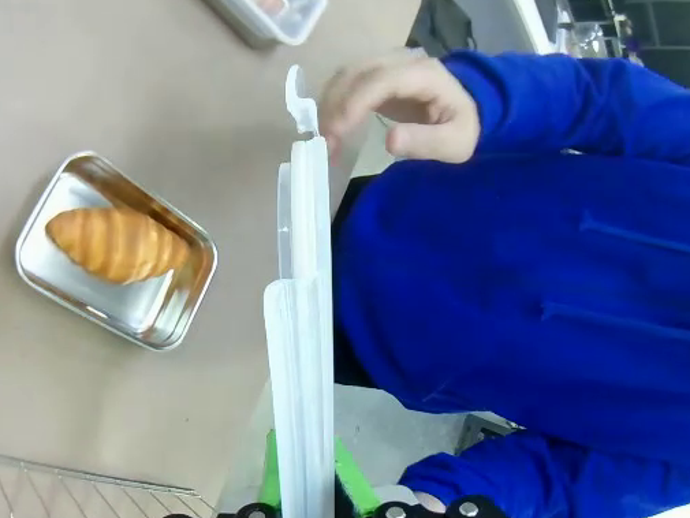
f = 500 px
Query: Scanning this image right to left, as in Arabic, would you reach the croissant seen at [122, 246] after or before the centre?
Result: after
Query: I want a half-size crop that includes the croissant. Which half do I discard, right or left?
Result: right
